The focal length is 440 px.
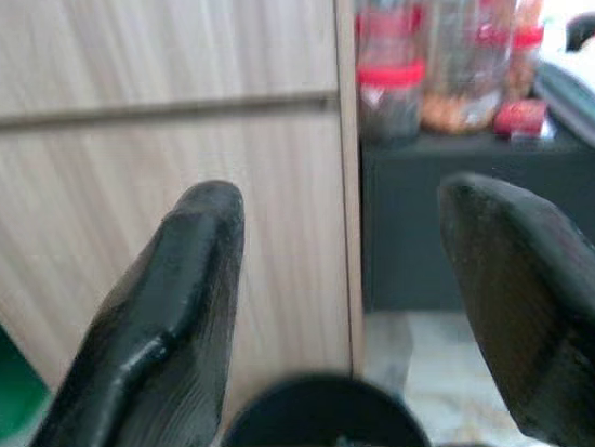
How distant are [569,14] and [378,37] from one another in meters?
0.498

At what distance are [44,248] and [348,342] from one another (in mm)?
448

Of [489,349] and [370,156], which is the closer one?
[489,349]

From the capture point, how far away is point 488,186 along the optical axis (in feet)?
0.264

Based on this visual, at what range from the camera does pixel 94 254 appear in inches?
23.46

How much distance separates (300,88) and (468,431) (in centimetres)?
73.8

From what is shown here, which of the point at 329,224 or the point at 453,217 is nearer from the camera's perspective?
the point at 453,217

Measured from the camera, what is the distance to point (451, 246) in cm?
9.4

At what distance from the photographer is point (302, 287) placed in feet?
1.933

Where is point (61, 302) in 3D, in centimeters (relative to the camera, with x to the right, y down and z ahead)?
(-35.9, 12.0, 66.4)

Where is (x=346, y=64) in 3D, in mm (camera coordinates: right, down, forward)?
(46, -150, 414)

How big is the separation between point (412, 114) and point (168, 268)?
641mm

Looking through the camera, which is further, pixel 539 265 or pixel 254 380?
pixel 254 380

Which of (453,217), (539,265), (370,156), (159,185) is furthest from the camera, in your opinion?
(370,156)

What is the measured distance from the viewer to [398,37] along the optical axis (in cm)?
62.2

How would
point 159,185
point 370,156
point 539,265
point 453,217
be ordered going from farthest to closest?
point 370,156
point 159,185
point 453,217
point 539,265

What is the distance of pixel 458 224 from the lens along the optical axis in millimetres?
89

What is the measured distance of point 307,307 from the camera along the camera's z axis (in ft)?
2.003

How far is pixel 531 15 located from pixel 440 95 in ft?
0.678

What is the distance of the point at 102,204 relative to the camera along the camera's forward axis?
1.781 ft

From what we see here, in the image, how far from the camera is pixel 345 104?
0.436m

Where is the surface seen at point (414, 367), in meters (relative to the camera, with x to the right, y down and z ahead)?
(0.256, 0.314, 0.947)

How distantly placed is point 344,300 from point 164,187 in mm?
275
